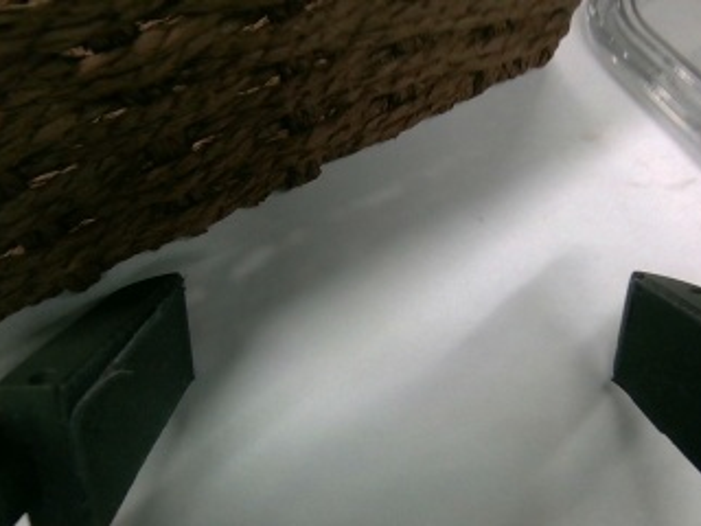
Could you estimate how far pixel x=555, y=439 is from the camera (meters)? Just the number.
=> 0.095
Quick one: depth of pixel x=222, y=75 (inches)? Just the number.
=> 3.2
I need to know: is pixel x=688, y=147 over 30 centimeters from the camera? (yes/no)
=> no
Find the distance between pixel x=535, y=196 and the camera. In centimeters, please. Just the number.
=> 11.8
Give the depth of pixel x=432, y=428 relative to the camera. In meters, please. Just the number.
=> 0.095
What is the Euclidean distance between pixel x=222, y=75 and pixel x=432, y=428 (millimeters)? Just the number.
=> 77
